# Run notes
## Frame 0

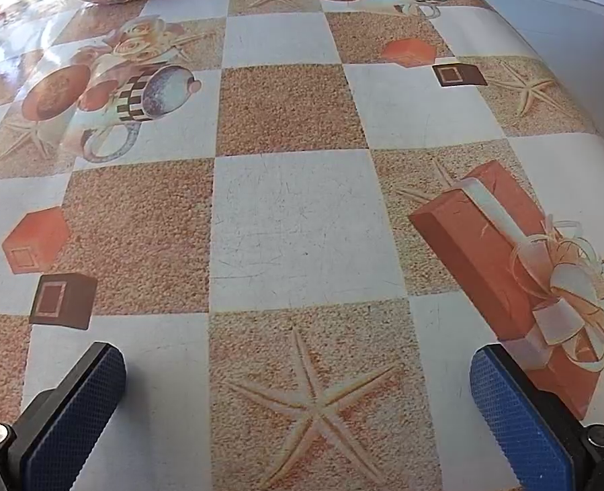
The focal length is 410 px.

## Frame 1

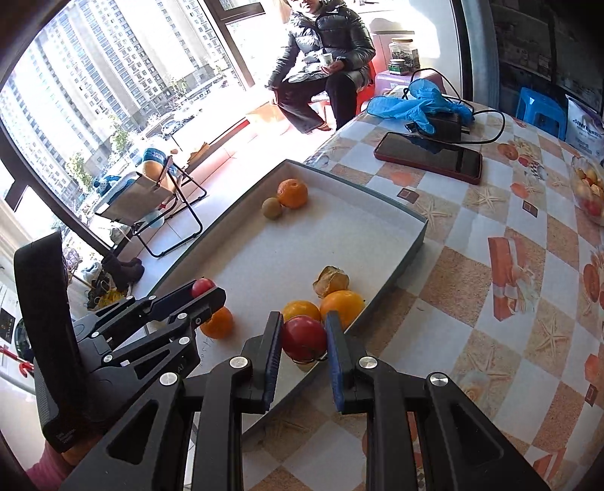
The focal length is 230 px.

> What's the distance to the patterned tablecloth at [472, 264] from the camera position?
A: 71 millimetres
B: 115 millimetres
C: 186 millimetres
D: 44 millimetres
C
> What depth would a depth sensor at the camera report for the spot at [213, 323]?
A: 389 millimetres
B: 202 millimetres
B
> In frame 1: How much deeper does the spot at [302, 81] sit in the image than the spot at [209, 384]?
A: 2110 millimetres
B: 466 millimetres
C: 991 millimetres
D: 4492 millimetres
C
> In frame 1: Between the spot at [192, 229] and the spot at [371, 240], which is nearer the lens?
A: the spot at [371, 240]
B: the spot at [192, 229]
A
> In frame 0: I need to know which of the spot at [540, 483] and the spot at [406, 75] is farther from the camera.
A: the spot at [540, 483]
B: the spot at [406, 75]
B
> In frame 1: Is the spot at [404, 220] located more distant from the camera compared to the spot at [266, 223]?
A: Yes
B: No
B
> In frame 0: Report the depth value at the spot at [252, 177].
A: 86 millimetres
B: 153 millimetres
B
